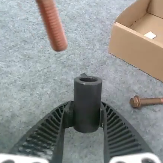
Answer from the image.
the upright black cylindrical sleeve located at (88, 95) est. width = 1.9 centimetres
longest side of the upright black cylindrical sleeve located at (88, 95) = 4.2 centimetres
